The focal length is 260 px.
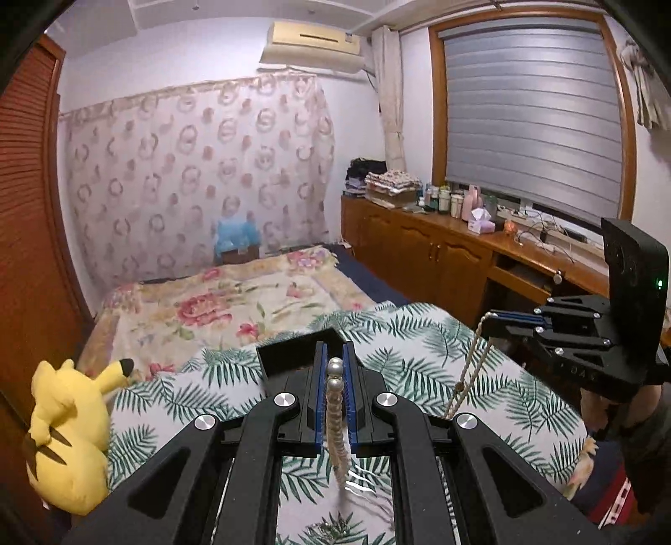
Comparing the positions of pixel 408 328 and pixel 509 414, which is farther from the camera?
pixel 408 328

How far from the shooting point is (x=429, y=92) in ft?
5.067

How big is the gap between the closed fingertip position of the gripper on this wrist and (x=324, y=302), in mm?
994

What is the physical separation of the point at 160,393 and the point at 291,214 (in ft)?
6.509

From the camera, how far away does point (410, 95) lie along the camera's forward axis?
1.706 metres

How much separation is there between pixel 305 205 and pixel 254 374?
6.449ft

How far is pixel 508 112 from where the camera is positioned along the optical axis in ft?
3.677

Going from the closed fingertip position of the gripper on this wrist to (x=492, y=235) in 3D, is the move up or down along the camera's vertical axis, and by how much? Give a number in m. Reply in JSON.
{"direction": "up", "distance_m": 0.319}

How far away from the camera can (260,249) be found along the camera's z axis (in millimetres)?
2141

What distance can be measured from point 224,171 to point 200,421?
6.911 feet

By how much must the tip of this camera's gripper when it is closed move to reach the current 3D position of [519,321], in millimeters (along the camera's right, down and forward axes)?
(144, -6, 32)

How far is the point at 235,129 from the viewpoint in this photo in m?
1.638

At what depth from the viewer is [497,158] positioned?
1346mm

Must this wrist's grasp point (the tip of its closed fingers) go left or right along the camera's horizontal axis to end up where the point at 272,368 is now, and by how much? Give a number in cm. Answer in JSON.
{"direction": "left", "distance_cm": 9.8}

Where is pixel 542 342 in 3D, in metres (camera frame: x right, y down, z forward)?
(0.150, 0.041, 0.138)

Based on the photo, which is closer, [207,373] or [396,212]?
[207,373]

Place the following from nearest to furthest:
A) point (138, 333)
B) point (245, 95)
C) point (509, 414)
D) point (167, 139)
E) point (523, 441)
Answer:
point (523, 441) < point (509, 414) < point (138, 333) < point (167, 139) < point (245, 95)

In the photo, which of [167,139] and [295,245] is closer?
[167,139]

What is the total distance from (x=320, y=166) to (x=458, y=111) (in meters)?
1.260

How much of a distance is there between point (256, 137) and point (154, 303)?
1.464m

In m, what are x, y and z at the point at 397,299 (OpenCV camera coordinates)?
(0.284, 0.066, 1.150)

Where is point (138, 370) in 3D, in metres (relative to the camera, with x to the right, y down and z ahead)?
(-0.681, 0.295, 0.665)

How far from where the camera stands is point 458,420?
0.065 m

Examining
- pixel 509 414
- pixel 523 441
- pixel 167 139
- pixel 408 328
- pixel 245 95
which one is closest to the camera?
pixel 523 441

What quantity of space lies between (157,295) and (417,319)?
49.45 inches

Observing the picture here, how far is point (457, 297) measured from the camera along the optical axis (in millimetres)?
1427

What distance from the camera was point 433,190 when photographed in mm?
1785
